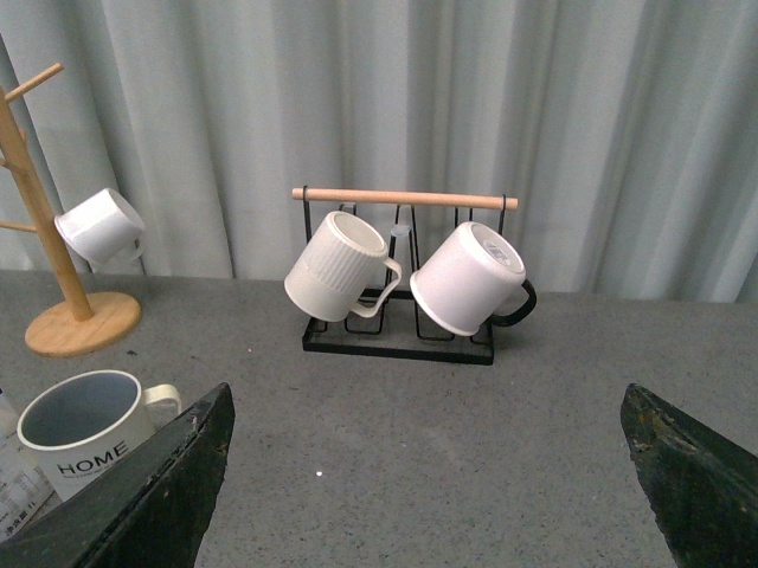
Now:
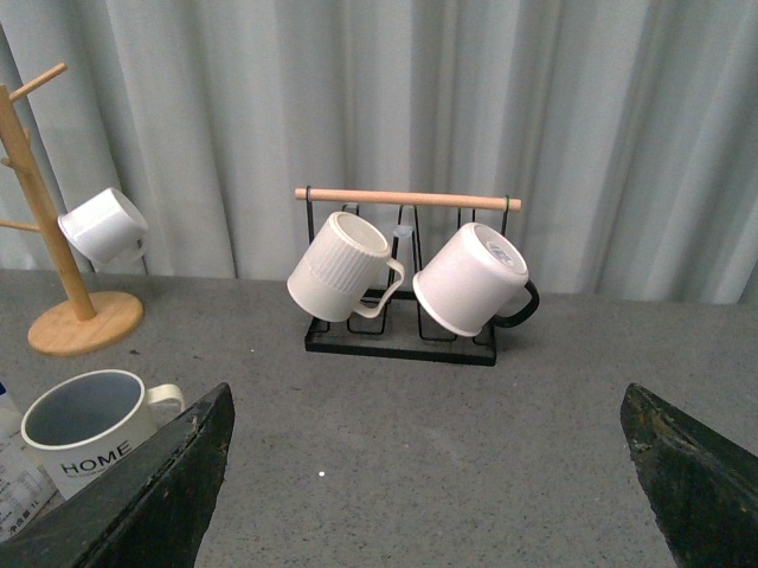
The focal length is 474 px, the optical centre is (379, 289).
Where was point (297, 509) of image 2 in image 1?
[295, 509]
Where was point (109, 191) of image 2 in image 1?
[106, 191]
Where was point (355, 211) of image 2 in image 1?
[353, 210]
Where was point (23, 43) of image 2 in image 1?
[18, 43]
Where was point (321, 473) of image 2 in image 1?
[319, 473]
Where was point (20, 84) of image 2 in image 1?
[16, 85]
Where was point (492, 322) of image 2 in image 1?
[489, 321]
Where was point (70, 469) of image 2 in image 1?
[67, 469]
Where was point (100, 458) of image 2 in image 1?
[96, 459]
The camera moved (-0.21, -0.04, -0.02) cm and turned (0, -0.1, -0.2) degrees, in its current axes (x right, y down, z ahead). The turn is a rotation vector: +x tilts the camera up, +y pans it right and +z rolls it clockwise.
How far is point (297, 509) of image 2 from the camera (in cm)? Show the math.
In image 1: (295, 509)
Lens distortion: small
Corrected for the turn = (295, 509) rotated by (0, 0.1, 0.2) degrees = (295, 509)
Disparity in x = 295 - 297 = -2 px, too small to triangulate
Depth by eye: about 38.3 cm
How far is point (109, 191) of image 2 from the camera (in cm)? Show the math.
In image 1: (106, 191)
Lens distortion: small
Corrected for the turn = (106, 191) rotated by (0, 0.1, 0.2) degrees = (107, 190)
Disparity in x = 107 - 109 = -2 px, too small to triangulate
Depth by eye: about 54.5 cm
